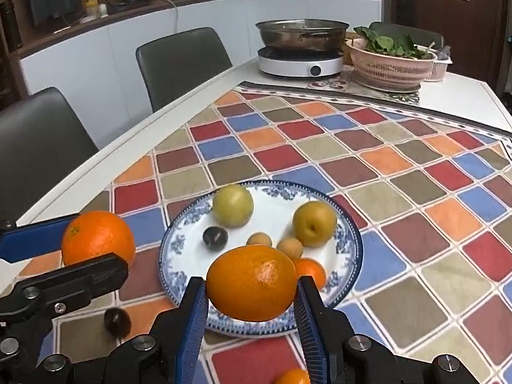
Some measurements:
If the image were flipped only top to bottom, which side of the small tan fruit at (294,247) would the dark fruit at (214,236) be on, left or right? left
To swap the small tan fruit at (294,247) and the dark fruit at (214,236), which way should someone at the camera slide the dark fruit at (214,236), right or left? right
